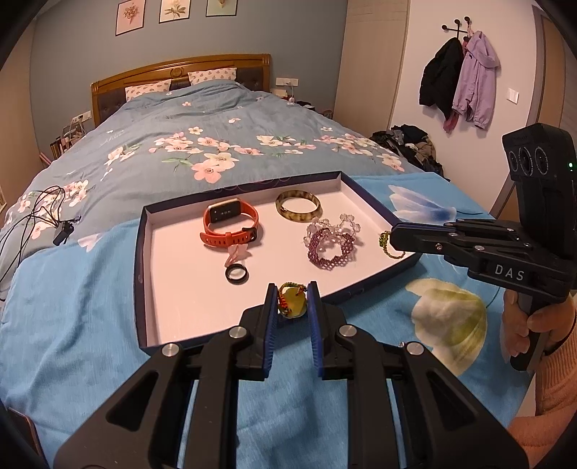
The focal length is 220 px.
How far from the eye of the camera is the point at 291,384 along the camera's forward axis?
141 millimetres

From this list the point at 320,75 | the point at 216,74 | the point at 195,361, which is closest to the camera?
the point at 195,361

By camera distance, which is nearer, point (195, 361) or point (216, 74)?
point (195, 361)

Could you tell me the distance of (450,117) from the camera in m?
1.119

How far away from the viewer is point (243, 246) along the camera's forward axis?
9.01 inches

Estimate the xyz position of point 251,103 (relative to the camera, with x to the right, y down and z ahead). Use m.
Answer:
(-0.295, -0.962, 1.439)

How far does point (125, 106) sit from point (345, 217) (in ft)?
6.432

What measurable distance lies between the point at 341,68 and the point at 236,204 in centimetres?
264.0

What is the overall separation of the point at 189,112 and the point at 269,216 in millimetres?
1160

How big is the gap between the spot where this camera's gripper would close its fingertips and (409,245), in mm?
95

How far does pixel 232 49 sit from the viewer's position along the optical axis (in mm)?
1530

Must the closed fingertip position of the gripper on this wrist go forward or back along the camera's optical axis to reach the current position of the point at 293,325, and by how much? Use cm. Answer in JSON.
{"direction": "forward", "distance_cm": 5.1}

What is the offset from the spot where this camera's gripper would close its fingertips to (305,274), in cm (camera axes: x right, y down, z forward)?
(1.5, 0.7, 9.3)

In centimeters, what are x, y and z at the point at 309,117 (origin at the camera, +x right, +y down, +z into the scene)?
(10.4, -63.4, 110.6)

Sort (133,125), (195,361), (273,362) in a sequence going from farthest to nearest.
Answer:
(133,125), (273,362), (195,361)

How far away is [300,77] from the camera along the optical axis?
78.75 inches

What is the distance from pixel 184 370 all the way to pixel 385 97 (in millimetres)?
2267

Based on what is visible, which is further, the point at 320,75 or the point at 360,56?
the point at 320,75

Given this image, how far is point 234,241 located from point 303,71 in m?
2.471

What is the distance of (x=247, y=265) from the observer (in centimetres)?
22.5

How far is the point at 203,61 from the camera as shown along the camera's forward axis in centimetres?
145.6

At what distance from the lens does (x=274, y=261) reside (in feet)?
0.764

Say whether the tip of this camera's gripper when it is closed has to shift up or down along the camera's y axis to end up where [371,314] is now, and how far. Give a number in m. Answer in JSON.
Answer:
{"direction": "down", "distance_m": 0.044}

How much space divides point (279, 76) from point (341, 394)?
2507 millimetres

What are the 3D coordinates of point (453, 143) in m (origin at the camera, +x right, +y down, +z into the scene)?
(1.200, -0.662, 1.218)

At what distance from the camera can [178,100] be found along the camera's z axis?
132.3 cm

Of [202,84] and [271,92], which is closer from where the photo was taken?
[202,84]
